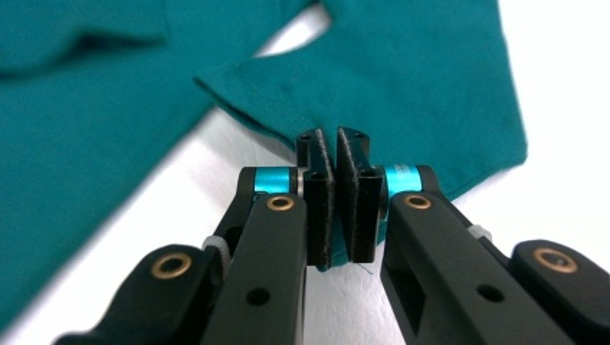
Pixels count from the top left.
Input: I'd like the distance from the camera to the surface at column 213, row 184.
(A) 4.1cm
(B) 13.2cm
(C) 2.3cm
(D) 7.4cm
Output: B
Input: Give me the depth of the surface at column 259, row 224.
(A) 11.4cm
(B) 30.7cm
(C) 18.7cm
(D) 6.9cm
Output: D
Input: I'd like the distance from the camera to the surface at column 102, row 105.
(A) 24.2cm
(B) 15.0cm
Output: B
